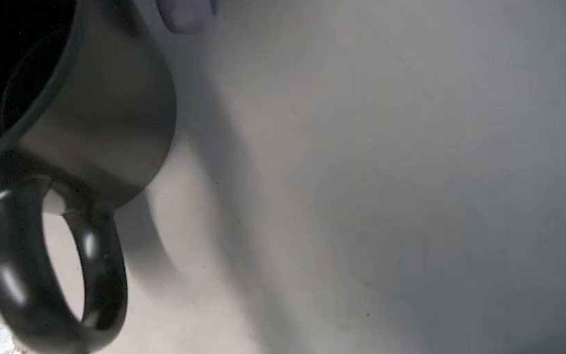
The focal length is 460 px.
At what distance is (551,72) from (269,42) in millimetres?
92

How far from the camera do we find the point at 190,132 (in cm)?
18.2

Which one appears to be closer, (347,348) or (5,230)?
(5,230)

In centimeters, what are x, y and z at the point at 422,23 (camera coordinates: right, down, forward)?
(4.6, -5.1, 18.9)

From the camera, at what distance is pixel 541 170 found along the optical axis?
0.603 ft

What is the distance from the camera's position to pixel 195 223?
0.582ft

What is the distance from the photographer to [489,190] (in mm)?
182

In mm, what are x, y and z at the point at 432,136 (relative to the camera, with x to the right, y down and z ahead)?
(48, -13, 184)

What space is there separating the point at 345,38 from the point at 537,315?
0.10 m

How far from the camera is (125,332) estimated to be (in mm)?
171

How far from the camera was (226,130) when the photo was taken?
182 mm

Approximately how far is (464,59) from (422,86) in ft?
0.05

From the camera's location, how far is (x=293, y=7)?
189 millimetres

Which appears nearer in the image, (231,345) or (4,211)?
(4,211)

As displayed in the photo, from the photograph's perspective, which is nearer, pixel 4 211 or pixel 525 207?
pixel 4 211

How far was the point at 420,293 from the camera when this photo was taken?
0.18 m

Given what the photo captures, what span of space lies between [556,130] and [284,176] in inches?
3.43

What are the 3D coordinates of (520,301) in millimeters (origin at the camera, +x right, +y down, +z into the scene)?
(71, 37, 178)

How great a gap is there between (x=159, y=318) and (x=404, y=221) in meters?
0.09

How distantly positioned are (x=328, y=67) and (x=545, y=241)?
87 mm

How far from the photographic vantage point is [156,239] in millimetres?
176
